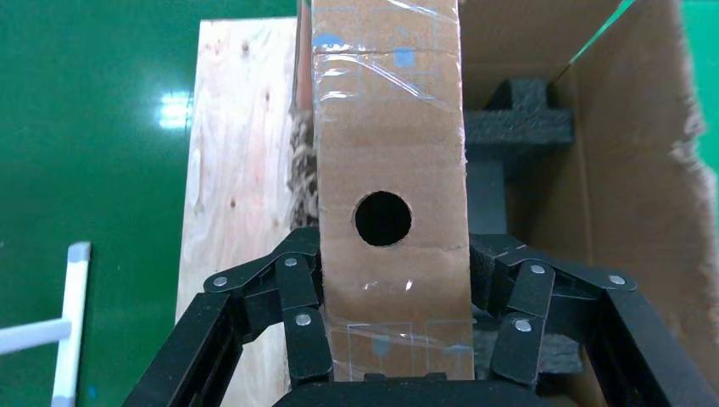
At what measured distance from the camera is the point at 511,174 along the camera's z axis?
50.7cm

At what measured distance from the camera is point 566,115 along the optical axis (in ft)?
1.394

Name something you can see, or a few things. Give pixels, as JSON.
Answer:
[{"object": "black foam", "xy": [509, 119]}]
